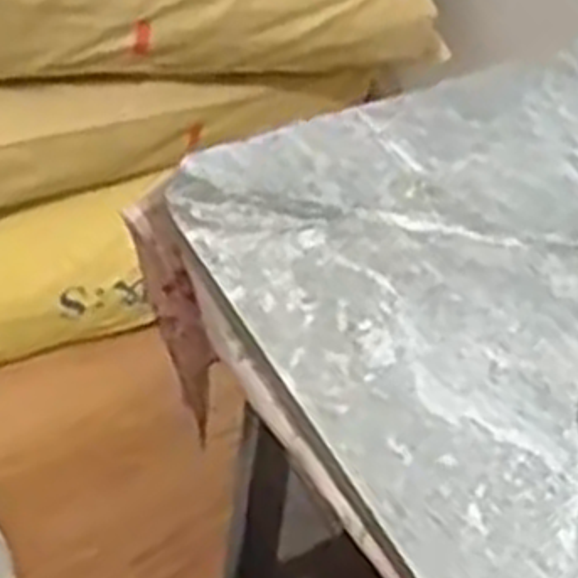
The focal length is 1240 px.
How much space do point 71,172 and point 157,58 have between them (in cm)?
14.8

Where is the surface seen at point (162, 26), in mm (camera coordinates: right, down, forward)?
(-126, -262, 1229)

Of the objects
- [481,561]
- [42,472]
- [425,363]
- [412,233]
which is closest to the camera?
[481,561]

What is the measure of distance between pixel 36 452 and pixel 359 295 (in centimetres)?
95.5

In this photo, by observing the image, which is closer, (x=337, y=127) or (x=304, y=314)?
(x=304, y=314)

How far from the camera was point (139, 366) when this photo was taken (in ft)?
4.57

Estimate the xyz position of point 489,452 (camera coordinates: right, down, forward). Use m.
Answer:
(0.071, 0.058, 0.440)

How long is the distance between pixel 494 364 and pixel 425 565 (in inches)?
3.59

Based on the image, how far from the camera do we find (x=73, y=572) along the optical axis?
1.30 metres

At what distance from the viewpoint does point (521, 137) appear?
559mm

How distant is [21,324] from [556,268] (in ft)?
3.14

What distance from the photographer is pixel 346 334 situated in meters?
0.47

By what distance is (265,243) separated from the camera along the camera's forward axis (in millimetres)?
499

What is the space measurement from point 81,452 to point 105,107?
0.38m

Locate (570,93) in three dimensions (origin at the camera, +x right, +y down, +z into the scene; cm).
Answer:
(13.4, -9.3, 58.6)

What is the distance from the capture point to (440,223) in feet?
1.70

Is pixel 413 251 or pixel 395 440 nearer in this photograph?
pixel 395 440

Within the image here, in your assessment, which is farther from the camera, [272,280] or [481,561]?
[272,280]

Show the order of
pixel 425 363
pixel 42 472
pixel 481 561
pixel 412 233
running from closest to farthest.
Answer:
pixel 481 561
pixel 425 363
pixel 412 233
pixel 42 472

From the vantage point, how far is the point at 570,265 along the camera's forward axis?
507 millimetres

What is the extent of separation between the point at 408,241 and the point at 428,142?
64 mm

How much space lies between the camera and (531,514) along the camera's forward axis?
425mm

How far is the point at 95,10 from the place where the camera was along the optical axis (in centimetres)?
118.9
